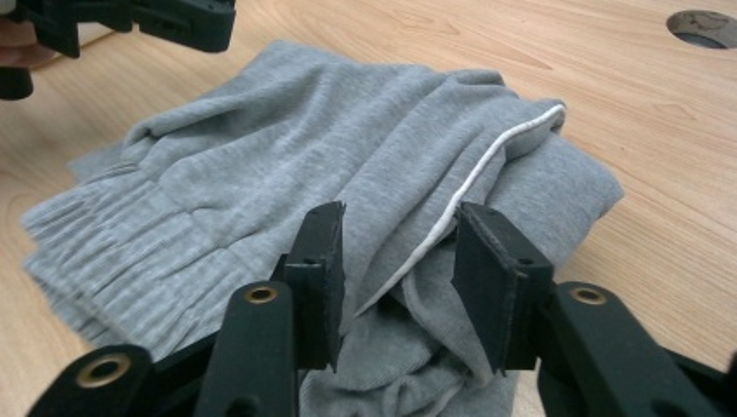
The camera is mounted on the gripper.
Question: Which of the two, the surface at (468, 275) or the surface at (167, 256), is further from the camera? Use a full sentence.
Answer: Between the surface at (468, 275) and the surface at (167, 256), the more distant from the lens is the surface at (167, 256).

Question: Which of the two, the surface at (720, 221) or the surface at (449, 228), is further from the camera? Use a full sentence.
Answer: Between the surface at (720, 221) and the surface at (449, 228), the more distant from the lens is the surface at (720, 221).

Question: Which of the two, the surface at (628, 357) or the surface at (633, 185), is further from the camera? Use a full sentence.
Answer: Between the surface at (628, 357) and the surface at (633, 185), the more distant from the lens is the surface at (633, 185).

